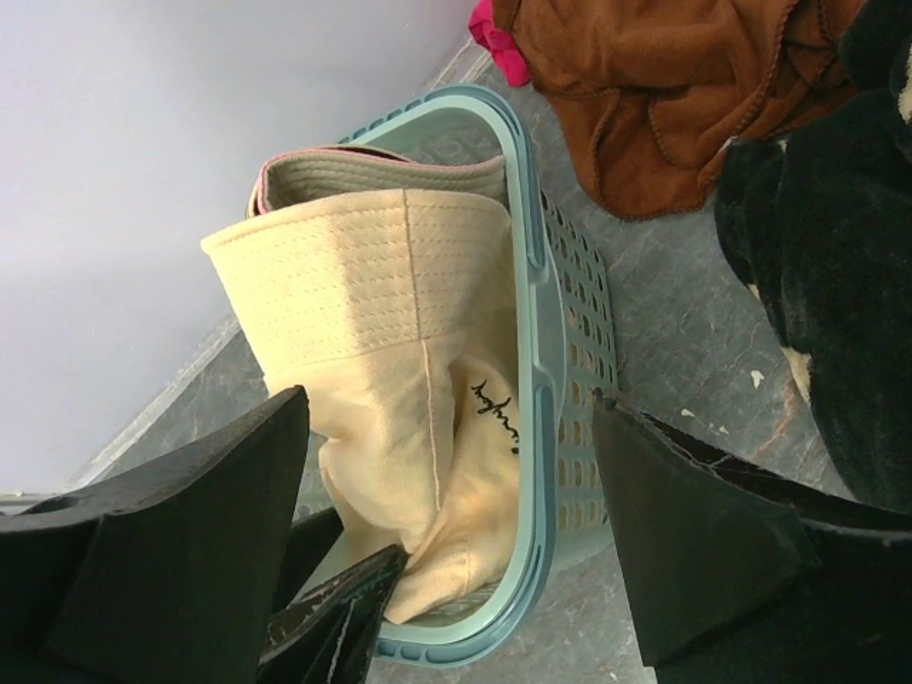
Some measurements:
**Is it a move to the right to line the TCP up with the beige hat?**
no

**What is the lateral distance, with direction, from the gripper tips to the basket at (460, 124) in cm?**
right by 0.6 centimeters

**How far past the fingertips, in the pointing direction, is the beige hat in cm?**
7.2 centimeters

